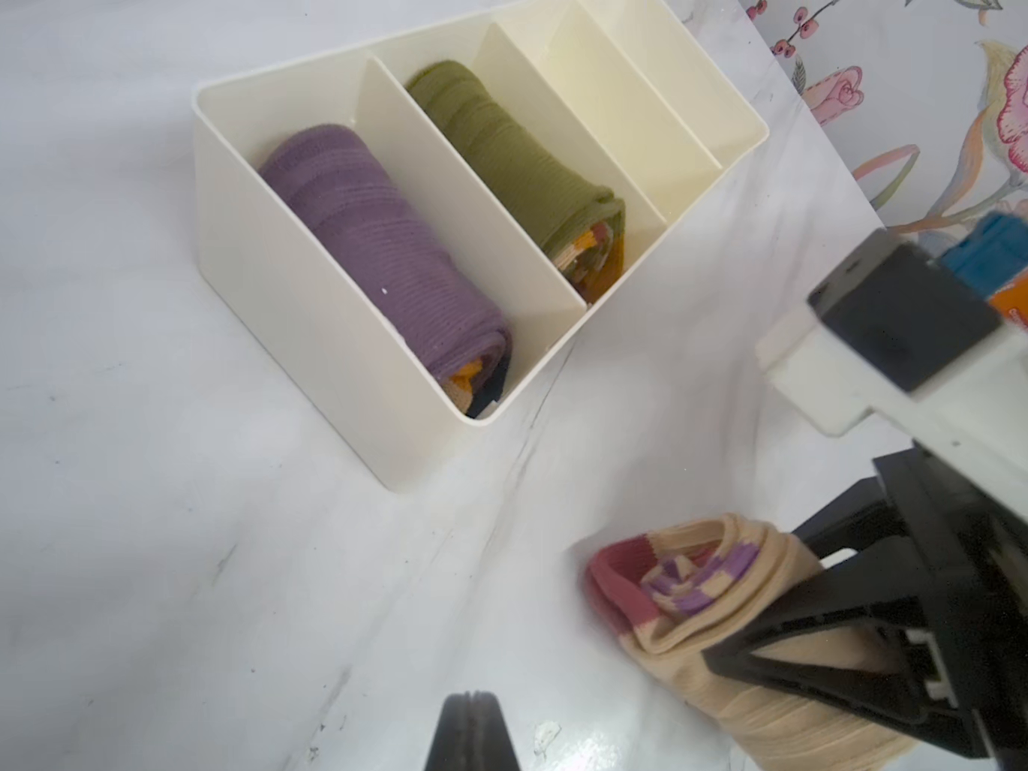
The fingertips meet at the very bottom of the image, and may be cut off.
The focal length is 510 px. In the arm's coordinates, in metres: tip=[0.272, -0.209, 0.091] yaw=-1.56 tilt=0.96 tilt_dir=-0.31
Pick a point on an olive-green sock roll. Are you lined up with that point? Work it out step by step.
Olive-green sock roll: at (507, 156)
Going straight down, the gripper lands at: (359, 709)
Offset right in the image: about 0.027 m
Offset up in the image: about 0.181 m
Image right, in the arm's axes = (cos(yaw), sin(yaw)) = (cos(-1.56), sin(-1.56)) = (0.011, -1.000)
Image up, in the arm's axes = (-sin(yaw), cos(yaw)) = (1.000, 0.011)
Move = offset right * image right + offset up * image up = 0.027 * (0.011, -1.000) + 0.181 * (1.000, 0.011) = (0.181, -0.025) m
Goal = tip + move = (0.272, -0.209) + (0.181, -0.025) = (0.453, -0.234) m
Distance to move = sqrt(0.181^2 + (-0.025)^2) = 0.183 m
Lined up (within 0.02 m)? 0.183 >= 0.02, so no
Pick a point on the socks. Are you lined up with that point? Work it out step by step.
Socks: at (686, 594)
Going straight down, the gripper lands at: (359, 709)
Offset right in the image: about 0.109 m
Offset up in the image: about 0.035 m
Image right, in the arm's axes = (cos(yaw), sin(yaw)) = (cos(-1.56), sin(-1.56)) = (0.011, -1.000)
Image up, in the arm's axes = (-sin(yaw), cos(yaw)) = (1.000, 0.011)
Move = offset right * image right + offset up * image up = 0.109 * (0.011, -1.000) + 0.035 * (1.000, 0.011) = (0.036, -0.109) m
Goal = tip + move = (0.272, -0.209) + (0.036, -0.109) = (0.308, -0.318) m
Distance to move = sqrt(0.036^2 + (-0.109)^2) = 0.115 m
Lined up (within 0.02 m)? 0.115 >= 0.02, so no
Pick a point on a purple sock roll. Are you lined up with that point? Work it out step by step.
Purple sock roll: at (382, 250)
Going straight down, the gripper lands at: (359, 709)
Offset right in the image: about -0.018 m, after correcting for the viewing angle (in raw pixels, the point is right of the landing spot)
Offset up in the image: about 0.125 m
Image right, in the arm's axes = (cos(yaw), sin(yaw)) = (cos(-1.56), sin(-1.56)) = (0.011, -1.000)
Image up, in the arm's axes = (-sin(yaw), cos(yaw)) = (1.000, 0.011)
Move = offset right * image right + offset up * image up = -0.018 * (0.011, -1.000) + 0.125 * (1.000, 0.011) = (0.125, 0.019) m
Goal = tip + move = (0.272, -0.209) + (0.125, 0.019) = (0.397, -0.190) m
Distance to move = sqrt(0.125^2 + 0.019^2) = 0.126 m
Lined up (within 0.02 m)? 0.126 >= 0.02, so no
